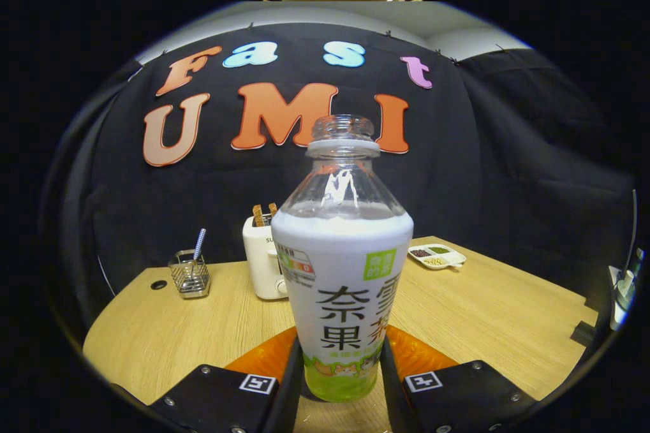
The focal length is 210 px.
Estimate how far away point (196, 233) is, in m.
0.563
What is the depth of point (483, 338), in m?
0.239
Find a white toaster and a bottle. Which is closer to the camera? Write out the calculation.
White toaster: at (262, 264), depth ≈ 34.6 cm
Bottle: at (341, 280), depth ≈ 7.2 cm
Compare the depths: 7.2 < 34.6
Closer to the camera: bottle
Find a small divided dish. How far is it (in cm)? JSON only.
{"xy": [437, 256], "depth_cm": 55.2}
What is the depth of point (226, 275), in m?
0.457
